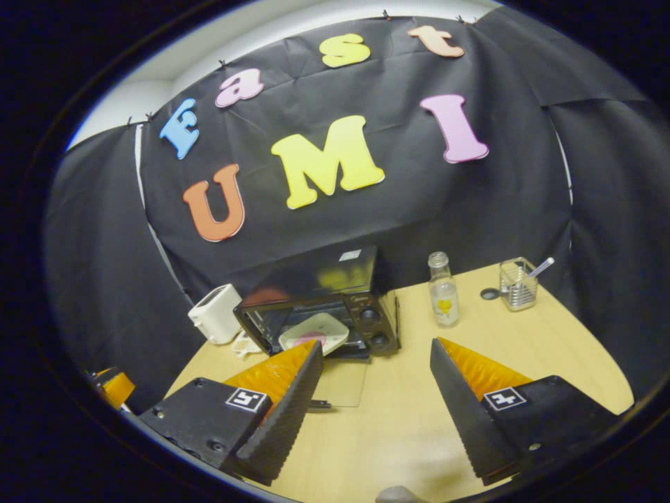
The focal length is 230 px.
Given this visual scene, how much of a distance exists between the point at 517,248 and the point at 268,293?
828 mm

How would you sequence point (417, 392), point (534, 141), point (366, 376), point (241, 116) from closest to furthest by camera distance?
point (417, 392)
point (366, 376)
point (534, 141)
point (241, 116)

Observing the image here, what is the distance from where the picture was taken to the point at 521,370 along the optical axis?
22.7 cm

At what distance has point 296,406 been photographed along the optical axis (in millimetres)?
80

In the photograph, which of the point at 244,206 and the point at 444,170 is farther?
the point at 244,206

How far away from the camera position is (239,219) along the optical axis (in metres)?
0.807

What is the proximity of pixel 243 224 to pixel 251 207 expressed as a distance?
0.084 meters

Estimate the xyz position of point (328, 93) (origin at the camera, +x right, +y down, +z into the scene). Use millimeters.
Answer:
(-57, -636, 610)

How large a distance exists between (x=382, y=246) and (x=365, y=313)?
1.354 feet

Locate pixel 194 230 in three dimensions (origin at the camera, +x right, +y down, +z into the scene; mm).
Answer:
(-644, -110, 860)

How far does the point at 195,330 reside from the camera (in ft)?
2.726

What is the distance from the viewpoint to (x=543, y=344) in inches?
9.65

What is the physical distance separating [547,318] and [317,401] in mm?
523

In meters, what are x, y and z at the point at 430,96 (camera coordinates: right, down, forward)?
(0.290, -0.609, 0.528)

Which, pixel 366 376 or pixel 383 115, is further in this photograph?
pixel 383 115

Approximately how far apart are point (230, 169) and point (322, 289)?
2.227ft

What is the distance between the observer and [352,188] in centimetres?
70.3

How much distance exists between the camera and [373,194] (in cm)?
69.2

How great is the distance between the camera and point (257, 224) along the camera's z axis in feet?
2.662

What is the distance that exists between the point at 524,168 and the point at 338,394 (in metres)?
0.936

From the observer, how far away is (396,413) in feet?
0.888

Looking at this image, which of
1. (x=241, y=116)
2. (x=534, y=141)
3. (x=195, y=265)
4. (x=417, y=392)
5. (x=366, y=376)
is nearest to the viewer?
(x=417, y=392)

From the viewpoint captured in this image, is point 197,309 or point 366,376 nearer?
point 366,376
